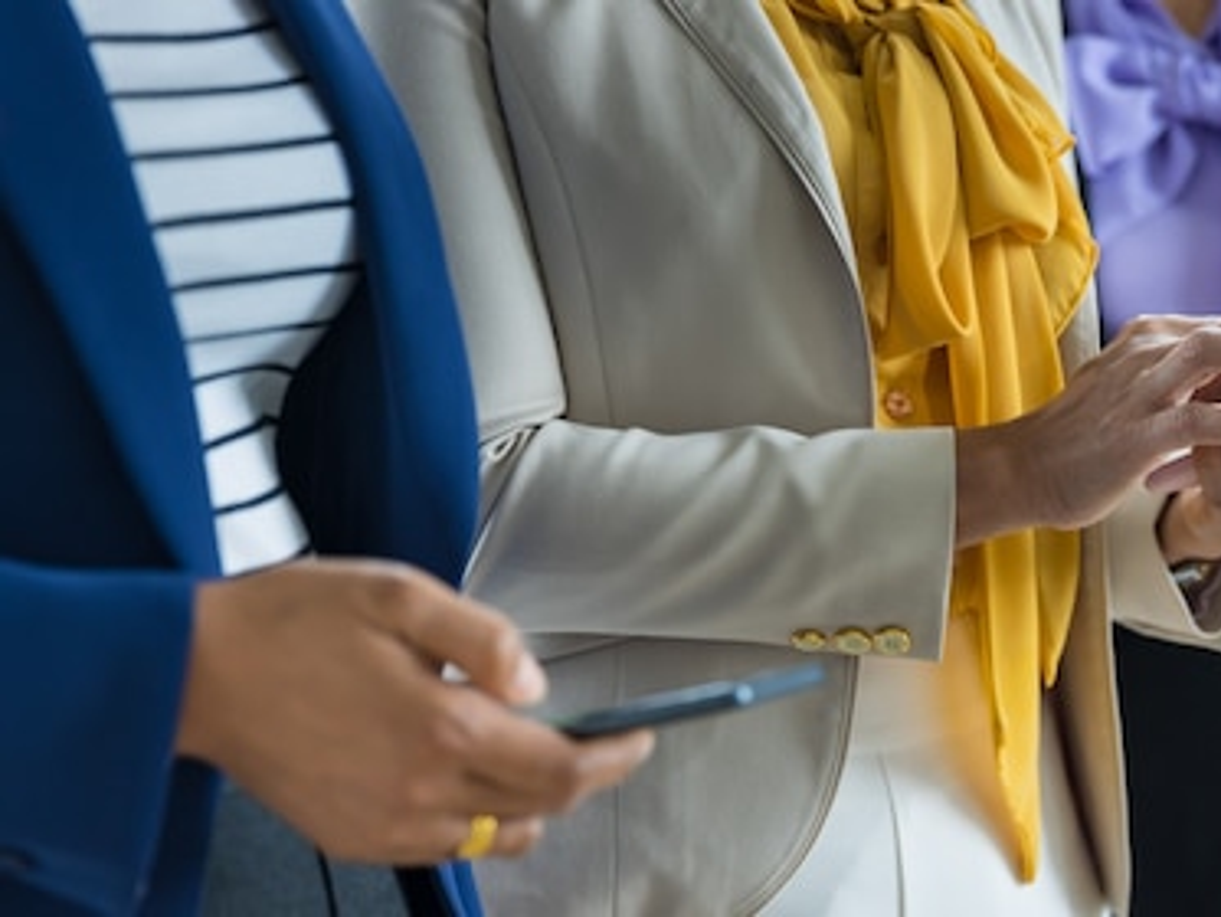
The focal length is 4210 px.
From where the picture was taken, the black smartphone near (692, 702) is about 1.28 metres away.
